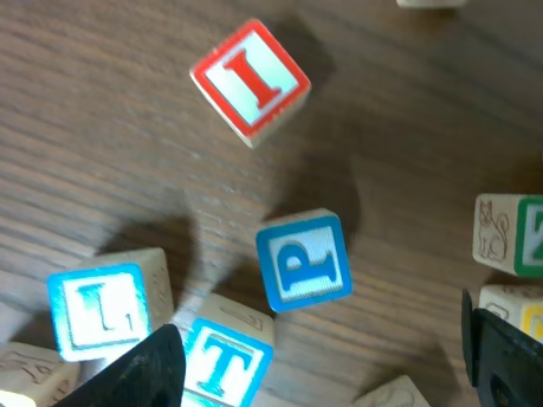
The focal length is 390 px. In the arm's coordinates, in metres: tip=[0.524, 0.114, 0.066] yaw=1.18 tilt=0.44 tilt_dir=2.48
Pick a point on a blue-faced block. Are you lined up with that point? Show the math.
Blue-faced block: pixel (299, 241)
Spot straight below the gripper: (301, 310)
Offset right in the picture ~ 0.000 m
Offset up in the picture ~ 0.025 m
Picture right, in the arm's axes = (cos(yaw), sin(yaw)) = (cos(1.18), sin(1.18)) = (0.381, 0.925)
Picture up, in the arm's axes = (-sin(yaw), cos(yaw)) = (-0.925, 0.381)
Move = offset right * picture right + offset up * picture up = 0.000 * (0.381, 0.925) + 0.025 * (-0.925, 0.381) = (-0.023, 0.010) m
New position = tip + move = (0.524, 0.114) + (-0.023, 0.010) = (0.501, 0.124) m
Length of the move = sqrt((-0.023)**2 + 0.010**2) = 0.025 m
Lined up (within 0.02 m)? 0.025 >= 0.02, so no
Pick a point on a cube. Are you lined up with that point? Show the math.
Cube: pixel (530, 228)
Spot straight below the gripper: (301, 310)
Offset right in the picture ~ 0.086 m
Offset up in the picture ~ 0.029 m
Picture right, in the arm's axes = (cos(yaw), sin(yaw)) = (cos(1.18), sin(1.18)) = (0.381, 0.925)
Picture up, in the arm's axes = (-sin(yaw), cos(yaw)) = (-0.925, 0.381)
Move = offset right * picture right + offset up * picture up = 0.086 * (0.381, 0.925) + 0.029 * (-0.925, 0.381) = (0.006, 0.091) m
New position = tip + move = (0.524, 0.114) + (0.006, 0.091) = (0.530, 0.205) m
Length of the move = sqrt(0.006**2 + 0.091**2) = 0.091 m
Lined up (within 0.02 m)? 0.091 >= 0.02, so no
